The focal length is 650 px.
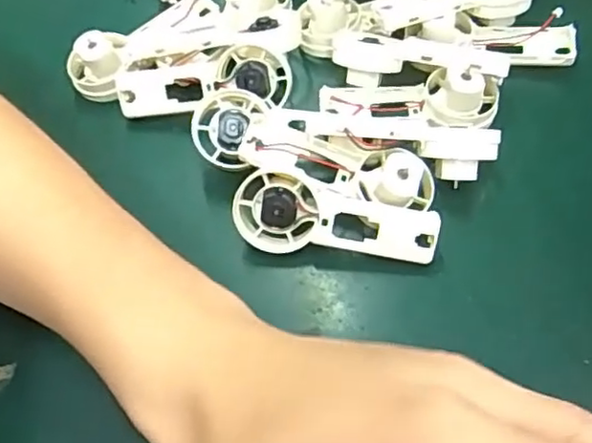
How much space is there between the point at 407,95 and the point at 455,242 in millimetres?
88

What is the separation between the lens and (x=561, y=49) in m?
0.35

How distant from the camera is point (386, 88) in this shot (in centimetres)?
34.5

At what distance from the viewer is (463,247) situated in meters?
0.31

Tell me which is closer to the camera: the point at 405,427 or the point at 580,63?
the point at 405,427

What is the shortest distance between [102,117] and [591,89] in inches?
10.72

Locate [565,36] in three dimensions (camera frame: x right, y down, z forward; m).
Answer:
(0.149, -0.103, 0.349)

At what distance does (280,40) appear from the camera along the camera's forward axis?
1.140 ft

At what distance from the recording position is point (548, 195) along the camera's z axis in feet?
1.05

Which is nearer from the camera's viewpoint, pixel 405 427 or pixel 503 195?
pixel 405 427

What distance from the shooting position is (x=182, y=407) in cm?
18.7

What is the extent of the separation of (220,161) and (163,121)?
57 mm

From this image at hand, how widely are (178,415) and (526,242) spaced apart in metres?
0.20

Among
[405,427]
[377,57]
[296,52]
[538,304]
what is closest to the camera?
[405,427]

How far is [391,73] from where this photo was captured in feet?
1.12

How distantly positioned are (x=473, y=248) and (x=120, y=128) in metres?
0.20

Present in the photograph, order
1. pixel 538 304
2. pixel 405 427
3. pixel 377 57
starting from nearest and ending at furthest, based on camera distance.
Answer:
pixel 405 427
pixel 538 304
pixel 377 57

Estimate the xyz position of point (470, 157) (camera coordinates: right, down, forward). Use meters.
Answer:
(0.081, -0.030, 0.298)

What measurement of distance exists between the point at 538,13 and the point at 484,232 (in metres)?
0.14

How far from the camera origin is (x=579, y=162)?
0.33m

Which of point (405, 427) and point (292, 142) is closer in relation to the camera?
point (405, 427)

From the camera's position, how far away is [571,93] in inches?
13.61

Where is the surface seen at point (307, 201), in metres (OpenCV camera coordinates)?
(0.005, -0.009, 0.297)
